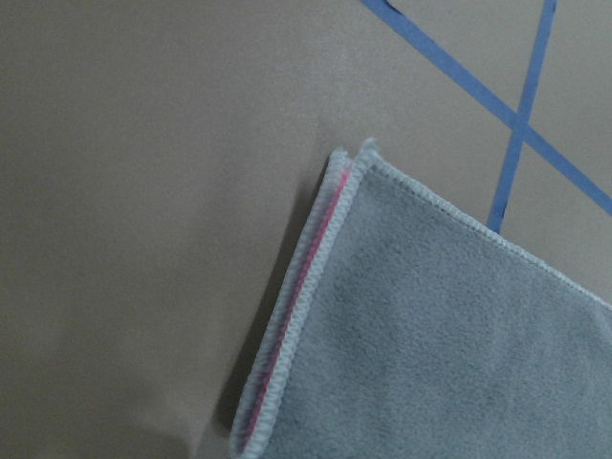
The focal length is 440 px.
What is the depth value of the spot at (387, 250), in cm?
That's 18.2 cm.
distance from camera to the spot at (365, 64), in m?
Somewhere near 0.186 m.
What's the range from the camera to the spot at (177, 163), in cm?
Somewhere near 14.8 cm.
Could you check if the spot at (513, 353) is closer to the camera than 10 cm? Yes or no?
no
